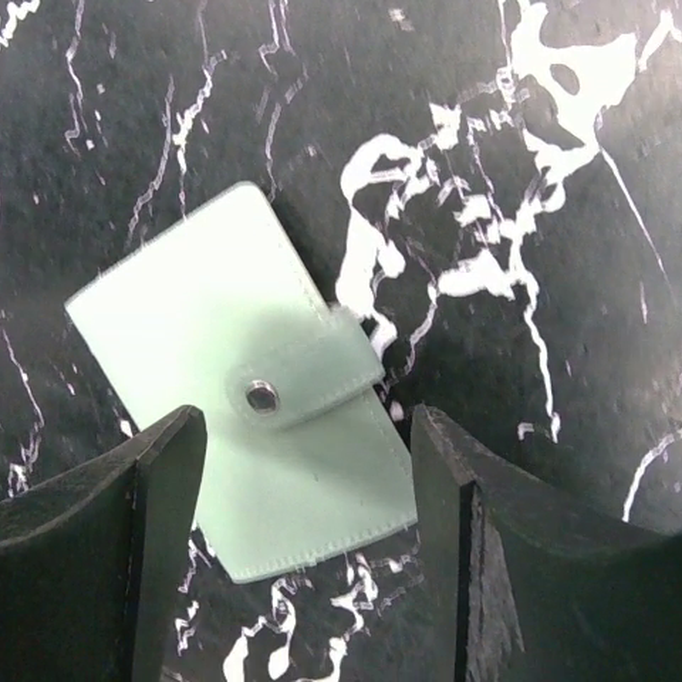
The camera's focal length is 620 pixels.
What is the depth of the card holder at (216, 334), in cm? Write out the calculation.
Real span ~ 10.5 cm
Edges: (162, 235), (355, 549)
Span in the image = sqrt((355 - 162)**2 + (549 - 235)**2) = 369 px
Depth = focal length * real span / span in the image = 620 * 10.5 / 369 = 17.6 cm
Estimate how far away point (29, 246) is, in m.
0.21
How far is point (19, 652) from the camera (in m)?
0.06
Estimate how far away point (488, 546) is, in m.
0.08
